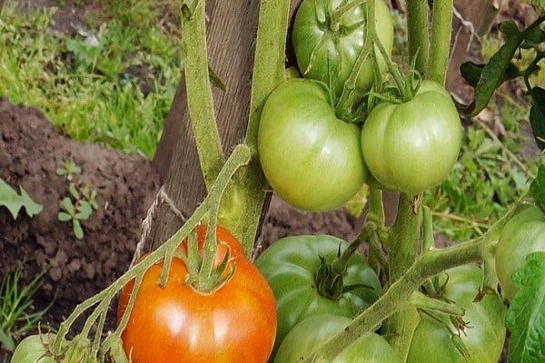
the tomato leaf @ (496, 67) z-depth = 74 cm.
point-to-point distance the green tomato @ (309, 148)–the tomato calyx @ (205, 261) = 8 cm.
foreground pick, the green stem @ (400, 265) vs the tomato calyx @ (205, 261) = The tomato calyx.
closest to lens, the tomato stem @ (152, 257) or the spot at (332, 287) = The tomato stem @ (152, 257).
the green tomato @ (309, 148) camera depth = 64 cm.
